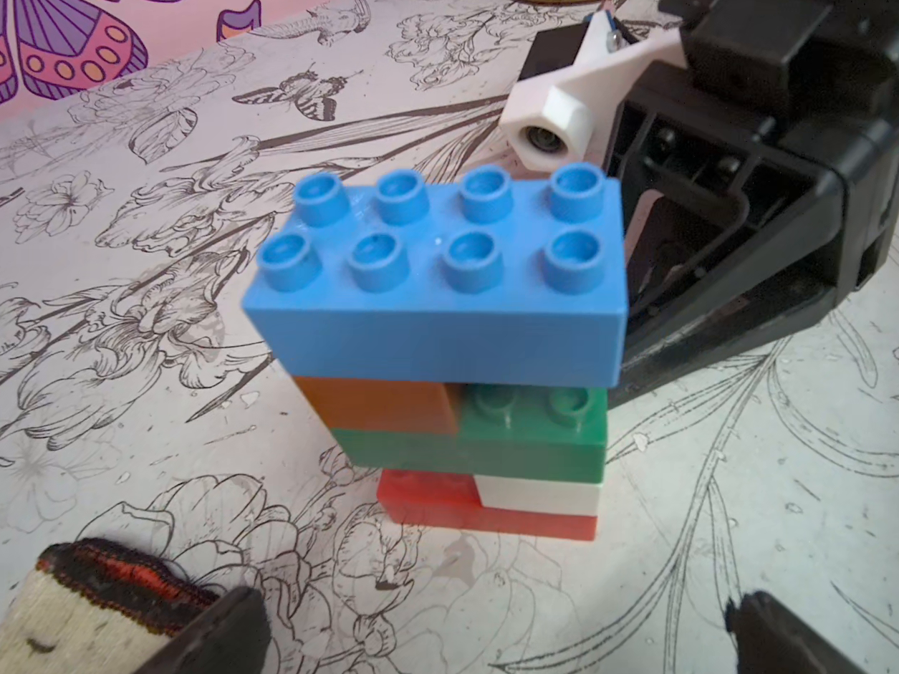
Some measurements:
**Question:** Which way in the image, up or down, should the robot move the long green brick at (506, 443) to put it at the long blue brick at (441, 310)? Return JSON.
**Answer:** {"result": "up"}

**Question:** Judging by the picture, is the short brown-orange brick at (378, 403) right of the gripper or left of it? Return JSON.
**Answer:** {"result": "left"}

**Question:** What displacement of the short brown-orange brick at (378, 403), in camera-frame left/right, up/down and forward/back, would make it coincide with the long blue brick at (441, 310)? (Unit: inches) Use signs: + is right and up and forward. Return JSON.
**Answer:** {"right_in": 0.6, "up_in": 0.6, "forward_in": -0.9}

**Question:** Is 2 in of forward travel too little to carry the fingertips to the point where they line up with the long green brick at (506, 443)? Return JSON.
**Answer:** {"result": false}

